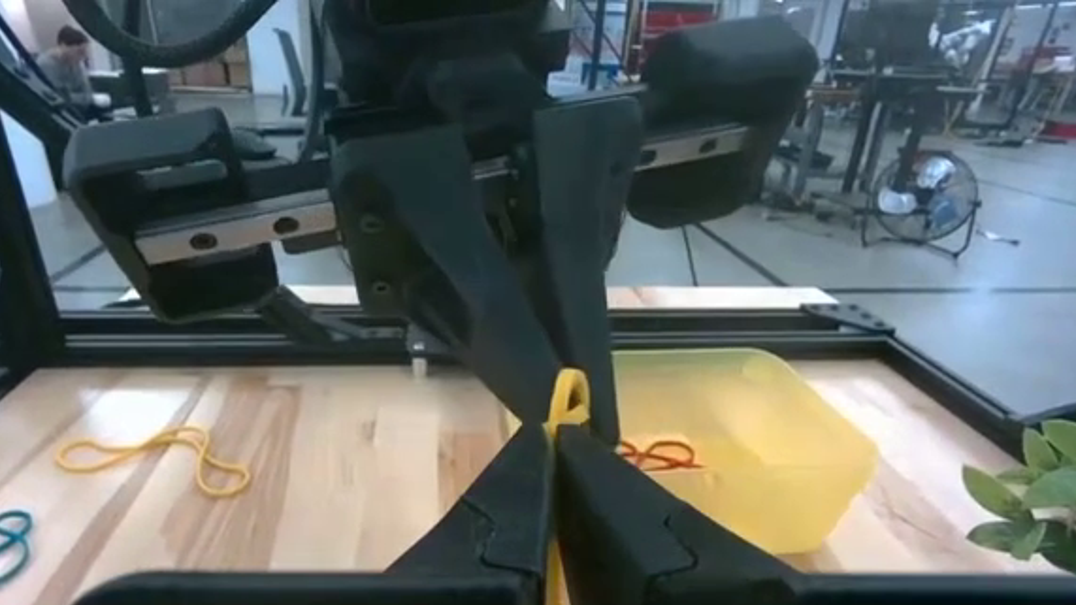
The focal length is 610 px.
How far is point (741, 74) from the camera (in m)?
0.159
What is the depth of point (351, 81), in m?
0.154
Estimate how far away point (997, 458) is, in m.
0.422
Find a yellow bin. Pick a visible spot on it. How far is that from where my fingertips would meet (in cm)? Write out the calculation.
Where the fingertips would meet: at (553, 448), depth: about 10.9 cm
Yellow bin: at (722, 398), depth: about 42.5 cm
Forward = object depth - fingertip depth = 42.5 - 10.9 = 31.6 cm
Right of the fingertips: about 14.8 cm
Down from the fingertips: about 1.9 cm
Distance = sqrt(forward^2 + right^2 + down^2) = sqrt(31.6^2 + 14.8^2 + 1.9^2) = 34.9 cm
